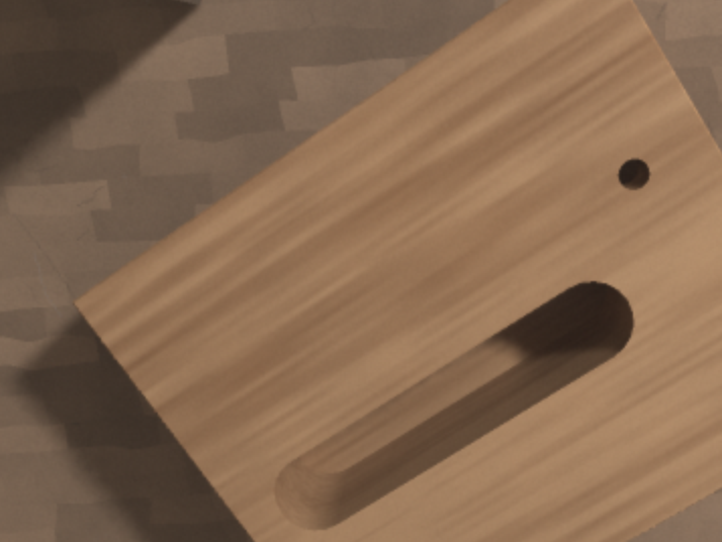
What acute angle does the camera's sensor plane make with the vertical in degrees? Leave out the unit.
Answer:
78
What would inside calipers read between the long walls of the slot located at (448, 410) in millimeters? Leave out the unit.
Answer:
19
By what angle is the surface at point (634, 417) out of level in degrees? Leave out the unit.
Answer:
0
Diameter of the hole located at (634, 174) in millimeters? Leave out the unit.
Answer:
7
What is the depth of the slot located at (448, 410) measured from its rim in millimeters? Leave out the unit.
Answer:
35
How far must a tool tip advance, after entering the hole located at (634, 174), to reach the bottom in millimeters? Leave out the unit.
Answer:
12
